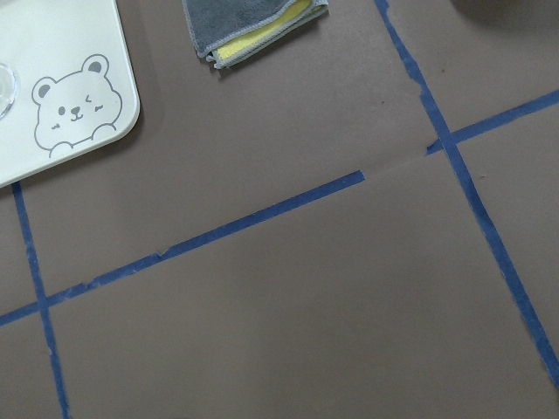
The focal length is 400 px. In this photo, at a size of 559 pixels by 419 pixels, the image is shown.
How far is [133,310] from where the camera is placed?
0.365 metres

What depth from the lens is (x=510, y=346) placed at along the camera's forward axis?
29.6cm

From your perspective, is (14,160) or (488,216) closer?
(488,216)

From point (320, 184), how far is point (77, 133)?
0.823ft

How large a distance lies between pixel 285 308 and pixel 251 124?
0.166m

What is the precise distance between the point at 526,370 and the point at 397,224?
138 mm

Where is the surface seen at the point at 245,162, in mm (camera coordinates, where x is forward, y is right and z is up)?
(363, -31, 41)

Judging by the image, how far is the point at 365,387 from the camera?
31.4cm

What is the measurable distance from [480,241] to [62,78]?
0.428m

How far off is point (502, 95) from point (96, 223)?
0.376m

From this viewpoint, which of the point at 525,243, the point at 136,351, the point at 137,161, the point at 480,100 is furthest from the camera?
the point at 137,161

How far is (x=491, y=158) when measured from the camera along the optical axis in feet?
1.046

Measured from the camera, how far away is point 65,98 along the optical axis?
0.415m

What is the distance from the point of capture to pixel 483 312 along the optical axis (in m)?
0.304

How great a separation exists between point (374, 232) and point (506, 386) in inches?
5.73

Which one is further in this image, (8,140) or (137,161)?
(8,140)

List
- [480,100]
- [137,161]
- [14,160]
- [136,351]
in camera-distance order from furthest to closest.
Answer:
1. [14,160]
2. [137,161]
3. [136,351]
4. [480,100]

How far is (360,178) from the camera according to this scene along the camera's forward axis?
0.339 m

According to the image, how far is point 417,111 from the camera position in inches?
13.27

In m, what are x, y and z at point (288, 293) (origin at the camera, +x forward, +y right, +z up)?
(0.337, 0.007, -0.072)

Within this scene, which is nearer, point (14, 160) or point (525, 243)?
point (525, 243)

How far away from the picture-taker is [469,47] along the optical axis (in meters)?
0.336

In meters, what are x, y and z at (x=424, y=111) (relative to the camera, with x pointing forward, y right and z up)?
(0.336, 0.119, 0.081)
